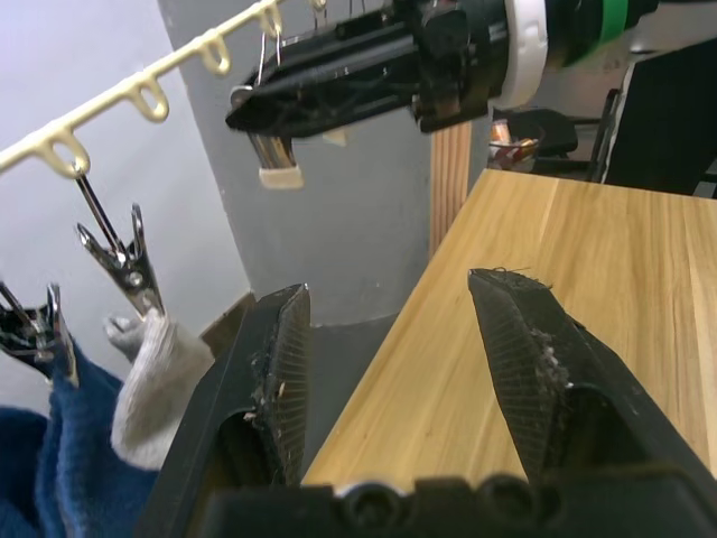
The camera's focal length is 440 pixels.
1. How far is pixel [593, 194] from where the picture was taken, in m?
0.521 metres
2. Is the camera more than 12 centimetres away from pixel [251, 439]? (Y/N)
N
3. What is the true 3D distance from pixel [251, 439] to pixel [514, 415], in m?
0.047 metres
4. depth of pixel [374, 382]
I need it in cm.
34.9 centimetres
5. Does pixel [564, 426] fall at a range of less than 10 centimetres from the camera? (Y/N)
Y
